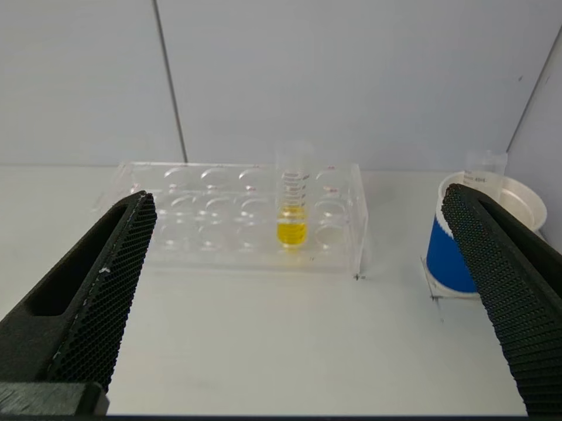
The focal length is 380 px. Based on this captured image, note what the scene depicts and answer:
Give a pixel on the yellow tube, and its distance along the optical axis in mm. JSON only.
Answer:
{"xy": [293, 211], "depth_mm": 325}

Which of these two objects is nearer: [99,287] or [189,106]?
[99,287]

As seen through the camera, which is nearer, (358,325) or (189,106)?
(358,325)

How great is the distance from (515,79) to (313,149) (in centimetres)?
23.0

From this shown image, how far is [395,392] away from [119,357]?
212 millimetres

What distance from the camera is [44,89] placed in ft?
1.449

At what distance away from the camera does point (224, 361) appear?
294 millimetres

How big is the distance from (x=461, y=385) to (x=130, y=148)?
44.2 centimetres

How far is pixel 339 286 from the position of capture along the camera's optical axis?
0.349m

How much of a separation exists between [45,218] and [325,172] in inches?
12.50

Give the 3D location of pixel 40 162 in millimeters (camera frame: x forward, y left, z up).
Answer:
(510, 330, 65)

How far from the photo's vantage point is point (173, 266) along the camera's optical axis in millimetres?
368

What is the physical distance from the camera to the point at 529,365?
8.3 centimetres

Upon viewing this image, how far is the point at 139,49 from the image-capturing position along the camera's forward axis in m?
0.406

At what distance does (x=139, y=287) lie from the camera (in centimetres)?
34.8

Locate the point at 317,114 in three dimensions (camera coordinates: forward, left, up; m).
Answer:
(0.450, -0.042, 0.113)

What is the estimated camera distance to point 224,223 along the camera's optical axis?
36.6cm

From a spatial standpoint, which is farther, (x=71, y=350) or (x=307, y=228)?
(x=307, y=228)
